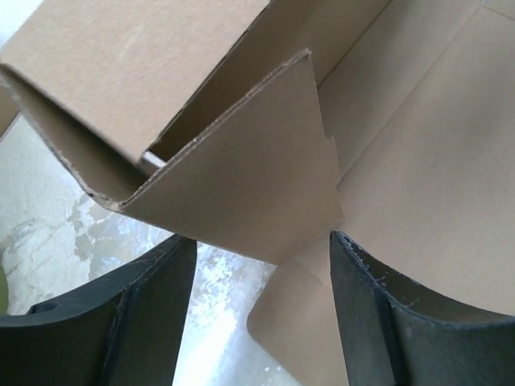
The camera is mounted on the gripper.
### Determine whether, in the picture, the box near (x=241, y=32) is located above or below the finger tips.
above

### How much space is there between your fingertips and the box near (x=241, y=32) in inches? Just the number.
3

